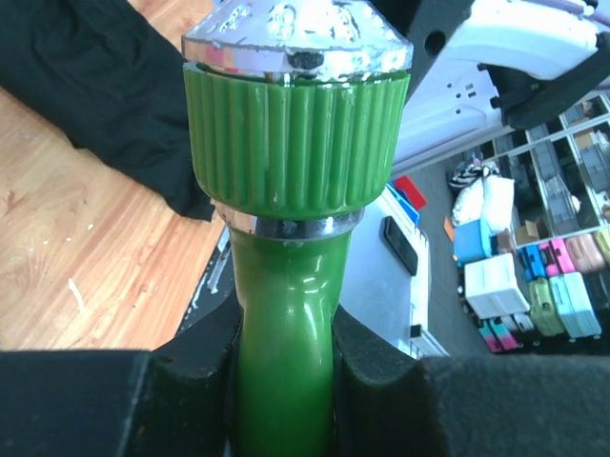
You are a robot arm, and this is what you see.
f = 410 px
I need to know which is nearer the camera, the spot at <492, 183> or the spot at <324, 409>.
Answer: spot at <324, 409>
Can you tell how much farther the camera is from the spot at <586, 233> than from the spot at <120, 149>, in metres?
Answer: 3.305
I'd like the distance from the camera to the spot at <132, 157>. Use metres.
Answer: 0.448
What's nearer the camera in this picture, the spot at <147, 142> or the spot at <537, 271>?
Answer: spot at <147, 142>
